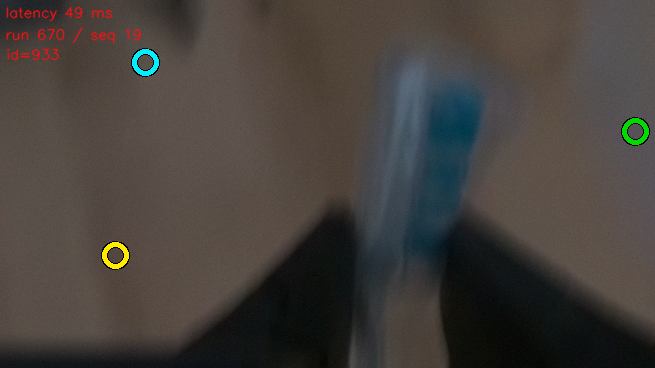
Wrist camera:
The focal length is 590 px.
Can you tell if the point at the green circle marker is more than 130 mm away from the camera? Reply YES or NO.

YES

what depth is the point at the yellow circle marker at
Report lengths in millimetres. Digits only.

291

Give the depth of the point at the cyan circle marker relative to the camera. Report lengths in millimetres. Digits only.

322

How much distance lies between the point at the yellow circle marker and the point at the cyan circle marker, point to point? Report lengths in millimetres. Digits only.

104

